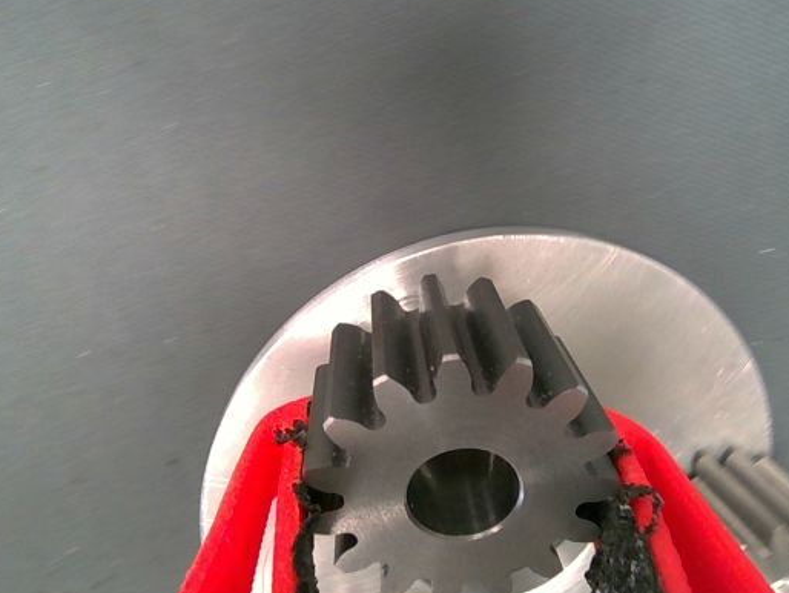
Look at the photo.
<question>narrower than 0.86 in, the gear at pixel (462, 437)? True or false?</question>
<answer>false</answer>
